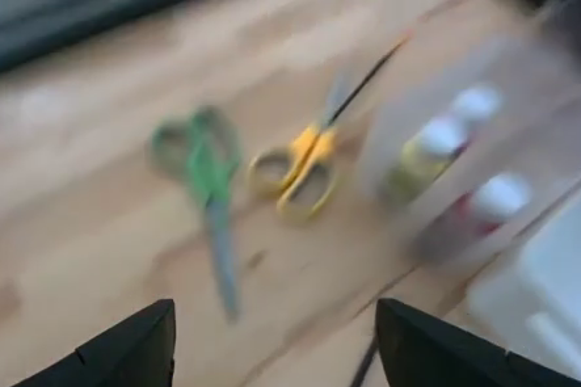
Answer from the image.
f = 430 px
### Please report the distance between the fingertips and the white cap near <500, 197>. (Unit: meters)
Close to 0.232 meters.

